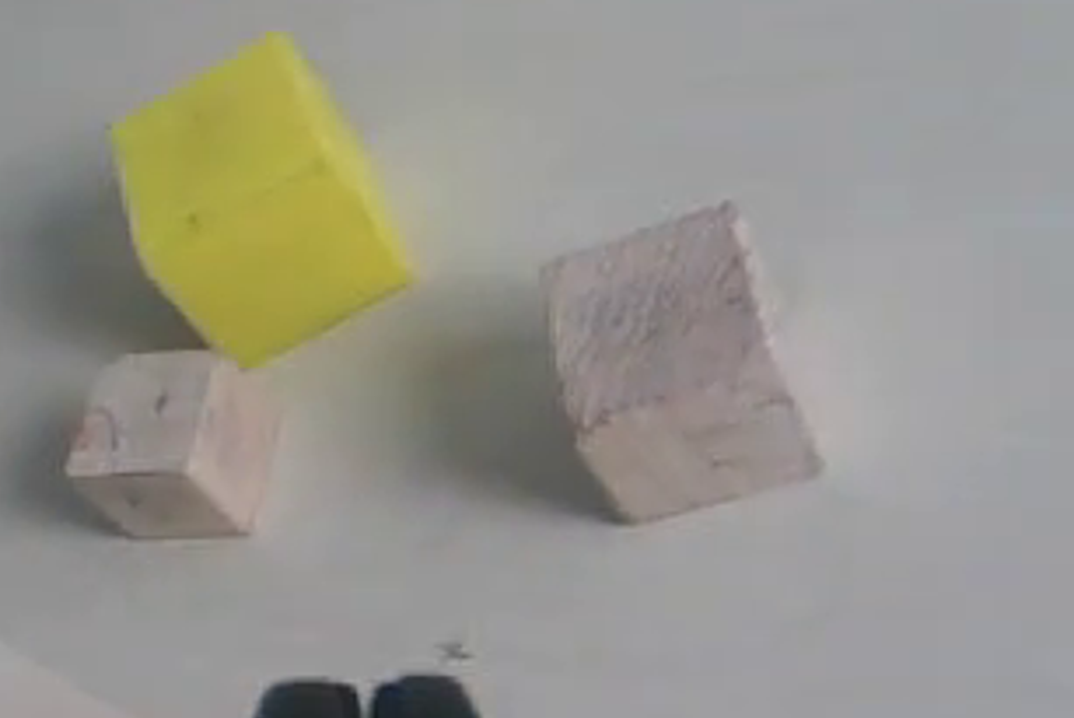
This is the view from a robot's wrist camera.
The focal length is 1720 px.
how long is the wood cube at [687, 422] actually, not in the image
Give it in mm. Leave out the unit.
68

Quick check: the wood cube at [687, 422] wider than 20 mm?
Yes.

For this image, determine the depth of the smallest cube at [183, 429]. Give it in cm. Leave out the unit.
46.9

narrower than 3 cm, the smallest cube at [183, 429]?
No.

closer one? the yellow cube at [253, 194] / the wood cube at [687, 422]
wood cube

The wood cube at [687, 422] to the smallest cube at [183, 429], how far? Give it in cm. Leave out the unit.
14.1

